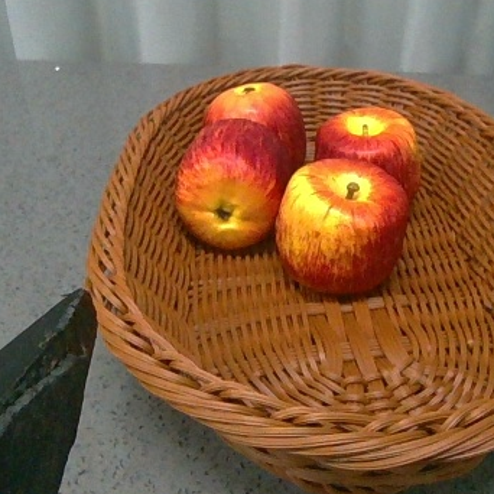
Input: How wide does the hand have to open to take the apples at (344, 226)?
Output: 6.3 centimetres
Input: Straight-line distance, the apple basket at (464, 358) to the apples at (344, 226)?
Output: 8.4 centimetres
